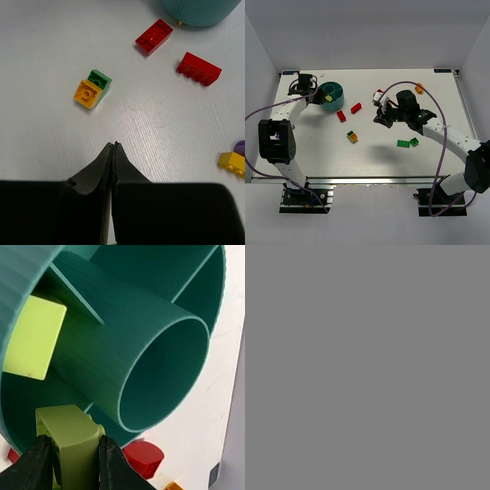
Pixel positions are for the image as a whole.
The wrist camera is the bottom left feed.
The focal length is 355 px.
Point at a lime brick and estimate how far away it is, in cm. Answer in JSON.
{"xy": [34, 337], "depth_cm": 13.7}
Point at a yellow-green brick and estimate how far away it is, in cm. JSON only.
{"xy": [70, 478], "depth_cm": 13.4}
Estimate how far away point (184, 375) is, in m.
0.189
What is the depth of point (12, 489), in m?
0.089
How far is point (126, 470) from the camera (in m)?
0.103
